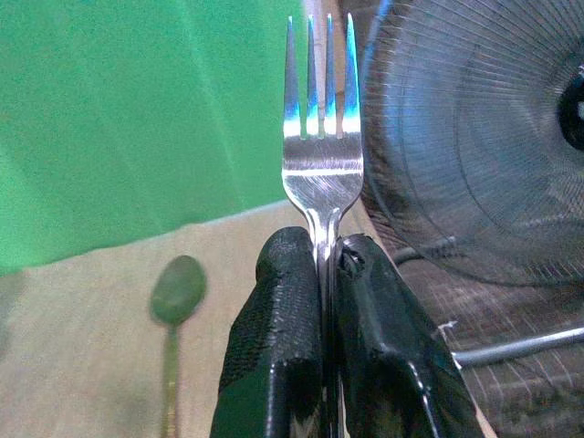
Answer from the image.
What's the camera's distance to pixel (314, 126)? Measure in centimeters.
12.2cm
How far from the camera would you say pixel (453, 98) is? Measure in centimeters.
36.7cm
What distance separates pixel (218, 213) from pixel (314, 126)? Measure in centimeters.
24.7cm
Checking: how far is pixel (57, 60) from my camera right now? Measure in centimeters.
25.9cm
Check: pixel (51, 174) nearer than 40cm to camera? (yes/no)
Yes
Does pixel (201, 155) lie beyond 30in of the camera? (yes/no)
No
